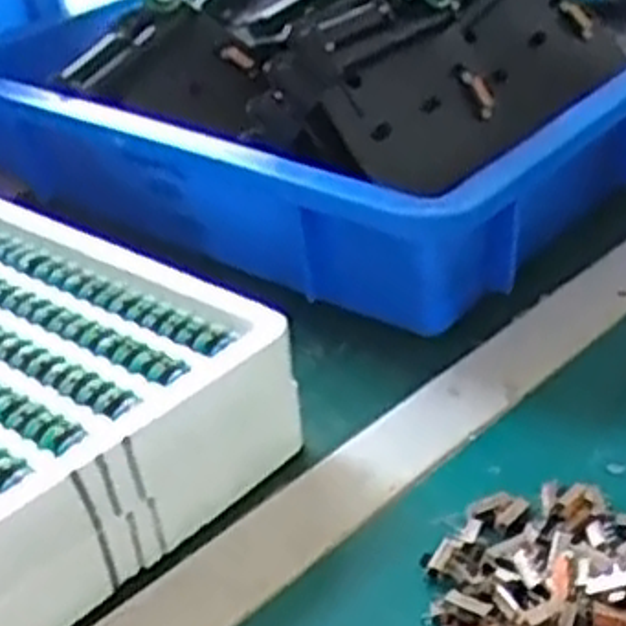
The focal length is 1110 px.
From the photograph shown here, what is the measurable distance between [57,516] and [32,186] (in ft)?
1.15

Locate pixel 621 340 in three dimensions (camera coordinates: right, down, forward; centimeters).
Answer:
(14.0, 1.2, 49.6)

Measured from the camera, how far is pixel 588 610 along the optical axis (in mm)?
337

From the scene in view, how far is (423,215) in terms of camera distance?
48.6 cm

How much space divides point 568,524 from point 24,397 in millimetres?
208

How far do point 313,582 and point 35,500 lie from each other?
10.1 cm

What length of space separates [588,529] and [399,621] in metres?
0.08

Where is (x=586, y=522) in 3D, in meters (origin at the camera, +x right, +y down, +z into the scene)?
(0.101, 0.077, 0.399)

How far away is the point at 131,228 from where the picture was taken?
0.65 metres

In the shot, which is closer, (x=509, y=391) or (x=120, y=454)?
(x=120, y=454)

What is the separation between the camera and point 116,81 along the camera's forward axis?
29.21 inches

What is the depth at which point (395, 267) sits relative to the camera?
528mm

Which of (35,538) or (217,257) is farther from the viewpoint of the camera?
(217,257)

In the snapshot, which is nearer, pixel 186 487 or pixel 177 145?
pixel 186 487

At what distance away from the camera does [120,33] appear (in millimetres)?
670

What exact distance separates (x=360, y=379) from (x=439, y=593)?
15.6 cm

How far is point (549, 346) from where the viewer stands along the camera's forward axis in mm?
512

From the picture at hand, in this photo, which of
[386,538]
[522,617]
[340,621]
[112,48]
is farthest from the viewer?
[112,48]

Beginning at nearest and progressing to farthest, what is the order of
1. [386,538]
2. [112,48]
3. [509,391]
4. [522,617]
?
[522,617] < [386,538] < [509,391] < [112,48]

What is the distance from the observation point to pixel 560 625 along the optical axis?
336 millimetres

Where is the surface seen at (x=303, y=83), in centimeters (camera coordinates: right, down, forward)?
(-0.3, -10.4, 52.3)

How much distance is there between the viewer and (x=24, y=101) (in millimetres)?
632

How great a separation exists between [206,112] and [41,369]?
295mm
